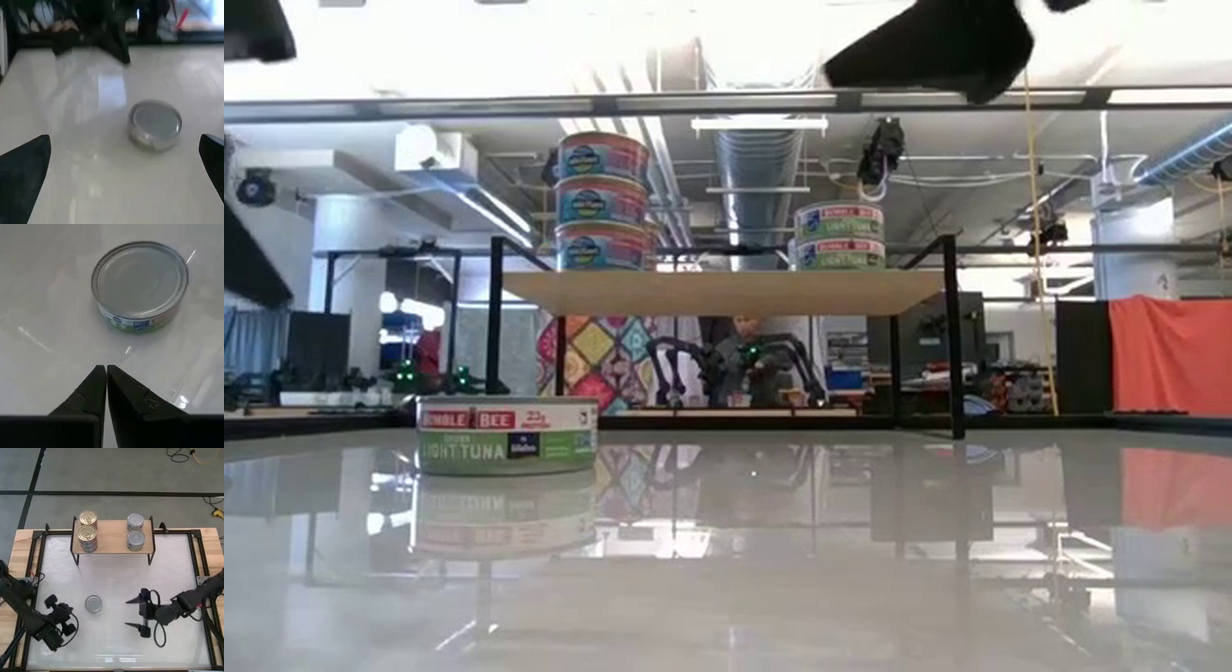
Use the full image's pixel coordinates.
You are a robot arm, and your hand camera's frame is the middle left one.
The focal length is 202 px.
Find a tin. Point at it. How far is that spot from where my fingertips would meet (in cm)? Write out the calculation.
Where the fingertips would meet: pixel (106, 373), depth: about 11.0 cm
Tin: pixel (140, 285), depth: about 18.2 cm
Ahead = object depth - fingertip depth = 18.2 - 11.0 = 7.2 cm
Right of the fingertips: about 3.7 cm
Down from the fingertips: about -6.7 cm
Distance = sqrt(ahead^2 + right^2 + down^2) = sqrt(7.2^2 + 3.7^2 + (-6.7)^2) = 10.5 cm
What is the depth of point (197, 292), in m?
0.21
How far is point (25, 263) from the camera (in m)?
0.28
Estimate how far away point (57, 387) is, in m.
0.20
